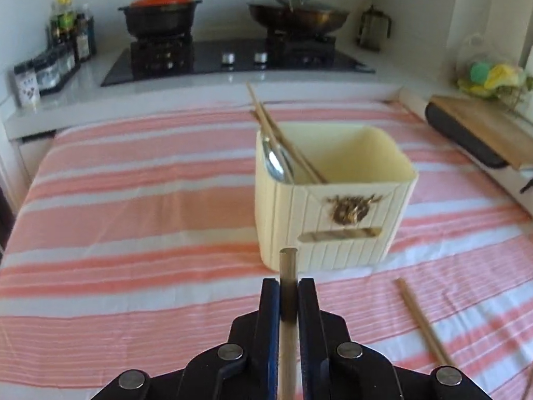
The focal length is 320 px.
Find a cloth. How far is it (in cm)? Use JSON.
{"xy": [130, 264], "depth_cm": 34.3}
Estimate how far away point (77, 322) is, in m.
0.27
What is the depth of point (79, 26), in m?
0.79
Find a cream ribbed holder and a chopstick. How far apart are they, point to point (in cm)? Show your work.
Cream ribbed holder: pixel (344, 222), depth: about 32.0 cm
Chopstick: pixel (433, 342), depth: about 29.6 cm
Difference in the image plane: about 16.4 cm
Depth difference = 32.0 - 29.6 = 2.4 cm
Straight-line distance = sqrt(difference in the image plane^2 + depth difference^2) = sqrt(16.4^2 + 2.4^2) = 16.6 cm
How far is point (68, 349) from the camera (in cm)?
24.8
